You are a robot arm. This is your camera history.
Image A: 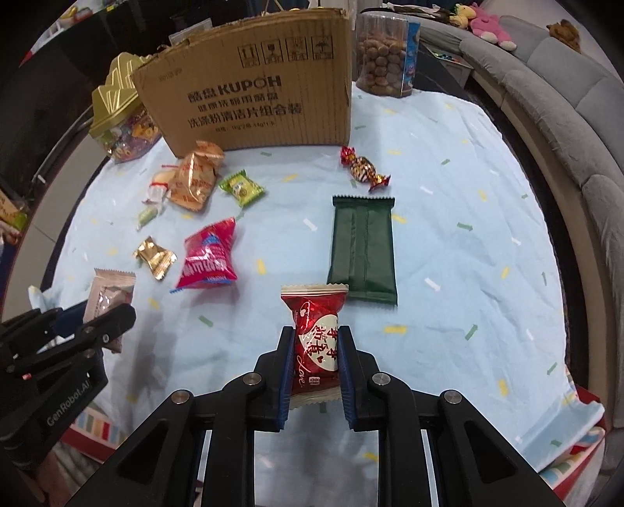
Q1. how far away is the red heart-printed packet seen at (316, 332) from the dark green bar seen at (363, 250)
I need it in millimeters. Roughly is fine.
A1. 91

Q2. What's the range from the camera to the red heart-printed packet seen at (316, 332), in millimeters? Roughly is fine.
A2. 108

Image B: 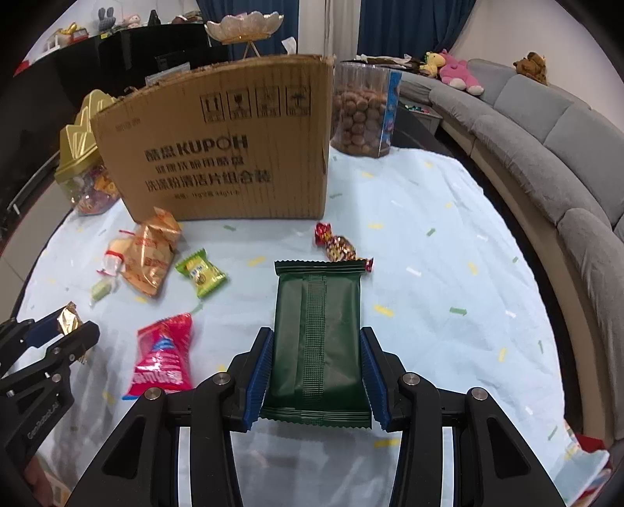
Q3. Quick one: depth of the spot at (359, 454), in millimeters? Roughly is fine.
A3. 112

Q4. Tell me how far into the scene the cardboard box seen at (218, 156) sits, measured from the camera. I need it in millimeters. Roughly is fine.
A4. 173

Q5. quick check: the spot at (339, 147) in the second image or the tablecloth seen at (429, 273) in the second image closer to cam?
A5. tablecloth seen at (429, 273) in the second image

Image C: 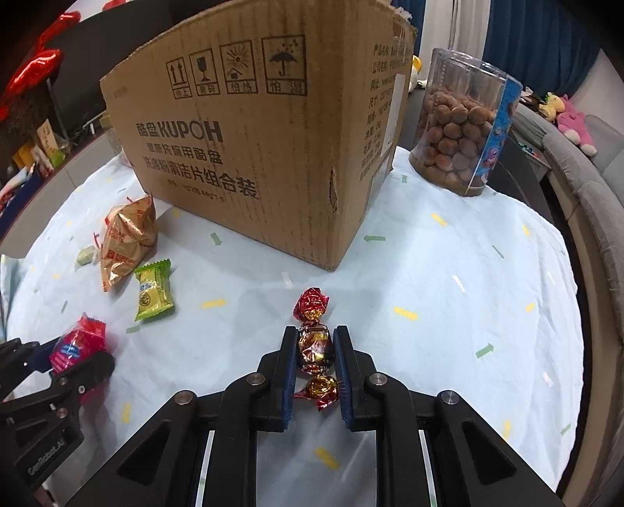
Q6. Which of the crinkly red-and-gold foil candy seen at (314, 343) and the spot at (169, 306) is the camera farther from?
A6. spot at (169, 306)

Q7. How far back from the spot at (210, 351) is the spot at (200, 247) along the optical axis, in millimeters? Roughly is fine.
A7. 45

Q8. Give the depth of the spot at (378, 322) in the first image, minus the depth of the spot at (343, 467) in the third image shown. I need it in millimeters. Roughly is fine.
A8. 76

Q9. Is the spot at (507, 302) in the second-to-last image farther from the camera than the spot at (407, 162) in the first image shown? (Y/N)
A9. N

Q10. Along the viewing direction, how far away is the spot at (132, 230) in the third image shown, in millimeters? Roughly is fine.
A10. 134

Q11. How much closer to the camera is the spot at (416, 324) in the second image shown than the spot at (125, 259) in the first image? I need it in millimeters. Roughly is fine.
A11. 43

